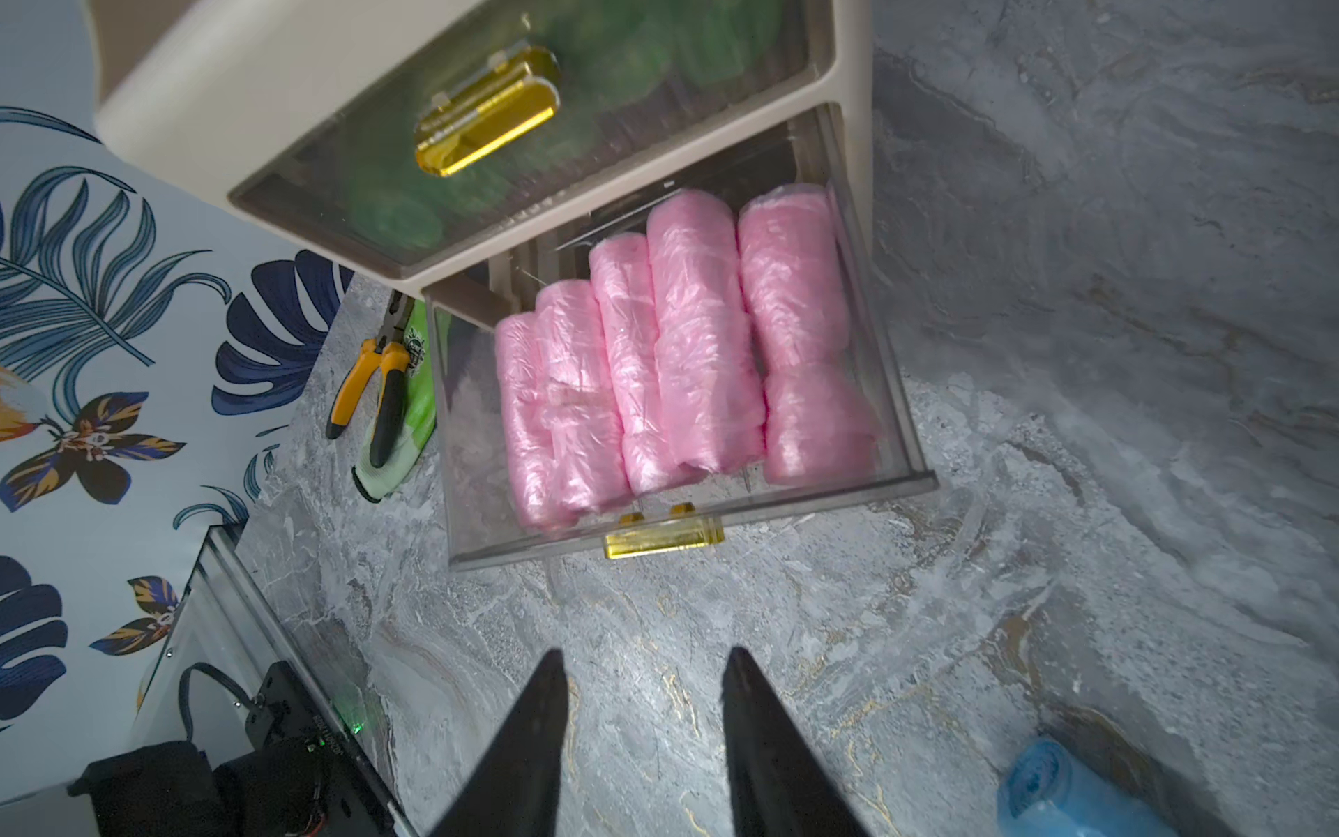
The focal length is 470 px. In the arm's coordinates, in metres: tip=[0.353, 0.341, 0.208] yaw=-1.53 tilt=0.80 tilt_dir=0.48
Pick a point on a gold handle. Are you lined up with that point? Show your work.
Gold handle: at (509, 100)
Going straight down, the gripper lands at: (789, 587)
Error right in the image ≈ -0.033 m
Error up in the image ≈ 0.129 m
Image right, in the arm's axes = (cos(yaw), sin(yaw)) = (cos(-1.53), sin(-1.53)) = (0.041, -0.999)
Image up, in the arm's axes = (-sin(yaw), cos(yaw)) = (0.999, 0.041)
Move = error right · image right + error up · image up = -0.033 · (0.041, -0.999) + 0.129 · (0.999, 0.041) = (0.128, 0.038) m
Goal = tip + move = (0.353, 0.341) + (0.128, 0.038) = (0.481, 0.379) m
Distance to move = √(0.128² + 0.038²) = 0.134 m
Lined up (within 0.02 m)? 0.134 ≥ 0.02, so no
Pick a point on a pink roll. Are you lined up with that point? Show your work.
Pink roll: at (621, 259)
Going straight down, the gripper lands at: (789, 587)
Error right in the image ≈ -0.042 m
Error up in the image ≈ 0.132 m
Image right, in the arm's axes = (cos(yaw), sin(yaw)) = (cos(-1.53), sin(-1.53)) = (0.041, -0.999)
Image up, in the arm's axes = (-sin(yaw), cos(yaw)) = (0.999, 0.041)
Move = error right · image right + error up · image up = -0.042 · (0.041, -0.999) + 0.132 · (0.999, 0.041) = (0.130, 0.047) m
Goal = tip + move = (0.353, 0.341) + (0.130, 0.047) = (0.483, 0.388) m
Distance to move = √(0.130² + 0.047²) = 0.138 m
Lined up (within 0.02 m)? 0.138 ≥ 0.02, so no
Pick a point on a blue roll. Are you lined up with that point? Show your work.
Blue roll: at (1053, 800)
Going straight down, the gripper lands at: (789, 587)
Error right in the image ≈ 0.100 m
Error up in the image ≈ -0.066 m
Image right, in the arm's axes = (cos(yaw), sin(yaw)) = (cos(-1.53), sin(-1.53)) = (0.041, -0.999)
Image up, in the arm's axes = (-sin(yaw), cos(yaw)) = (0.999, 0.041)
Move = error right · image right + error up · image up = 0.100 · (0.041, -0.999) + (-0.066) · (0.999, 0.041) = (-0.062, -0.103) m
Goal = tip + move = (0.353, 0.341) + (-0.062, -0.103) = (0.291, 0.238) m
Distance to move = √((-0.062)² + (-0.103)²) = 0.120 m
Lined up (within 0.02 m)? 0.120 ≥ 0.02, so no
